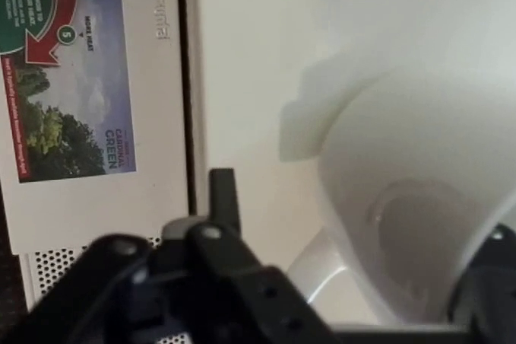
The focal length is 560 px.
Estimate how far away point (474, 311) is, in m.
0.10
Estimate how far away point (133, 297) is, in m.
0.11
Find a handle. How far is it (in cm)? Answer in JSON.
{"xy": [320, 260], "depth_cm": 20.2}
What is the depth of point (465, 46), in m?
0.20
